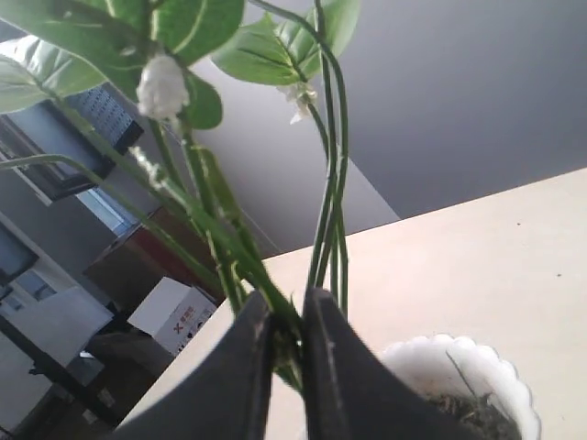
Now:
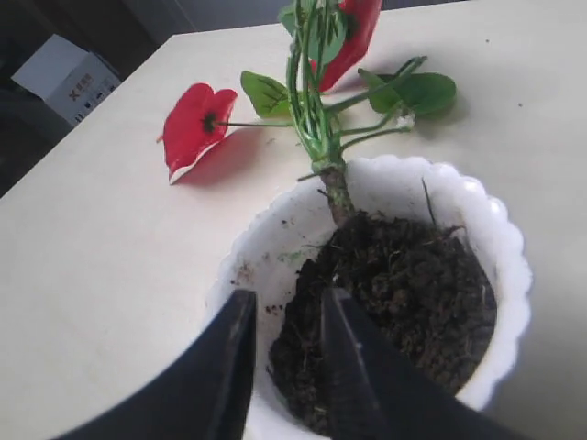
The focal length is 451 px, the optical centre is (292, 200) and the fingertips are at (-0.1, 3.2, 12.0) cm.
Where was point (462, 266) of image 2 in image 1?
[502, 433]
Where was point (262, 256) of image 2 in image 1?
out of view
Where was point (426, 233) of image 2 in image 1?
[468, 405]
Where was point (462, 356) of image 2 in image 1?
out of view
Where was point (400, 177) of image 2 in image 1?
[432, 355]
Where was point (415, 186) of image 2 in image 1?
[446, 361]
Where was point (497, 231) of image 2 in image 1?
[511, 390]
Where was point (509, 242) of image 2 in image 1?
[520, 397]
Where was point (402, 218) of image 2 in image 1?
[446, 394]
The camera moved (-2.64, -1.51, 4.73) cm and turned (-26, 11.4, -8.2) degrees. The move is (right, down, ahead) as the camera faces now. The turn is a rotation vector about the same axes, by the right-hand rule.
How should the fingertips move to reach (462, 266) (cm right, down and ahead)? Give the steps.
In image 1: (502, 433)
Lens distortion: small
Corrected for the turn = (502, 433) rotated by (26, -11.4, 8.2) degrees = (367, 221)
Shift in x = 367 - 462 = -95 px
Pixels from centre = 367 - 292 = 75 px
Depth = (focal length × move right - pixels from centre × move ahead) / shift = (451 × (-2.64) - 75 × 4.73) / (-95) = (-1190.64 - 354.75) / (-95) = -1545.39 / (-95) = 16.3 cm
Right of the camera = (x - centre x) × depth / focal length = (462 - 292) × 16.3 / 451 = 6.1 cm
Down from the camera = (y - centre y) × depth / focal length = (266 - 200) × 16.3 / 451 = 2.4 cm
From the fingertips = (right, down, depth) - fingertips = (6.1, 2.4, 16.3) - (-0.1, 3.2, 12.0) = (6.2, -0.8, 4.3) cm
Between the fingers? no
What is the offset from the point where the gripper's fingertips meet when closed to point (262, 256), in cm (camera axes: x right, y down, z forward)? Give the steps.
In image 1: out of view, so can't triangulate
Depth by eye ≈ 21.3 cm
Right of the camera = (x - centre x) × depth / focal length = (262 - 292) × 21.3 / 451 = -1.4 cm
Down from the camera = (y - centre y) × depth / focal length = (256 - 200) × 21.3 / 451 = 2.6 cm
From the fingertips = (right, down, depth) - fingertips = (-1.4, 2.6, 21.3) - (-0.1, 3.2, 12.0) = (-1.3, -0.6, 9.3) cm
Between the fingers? no
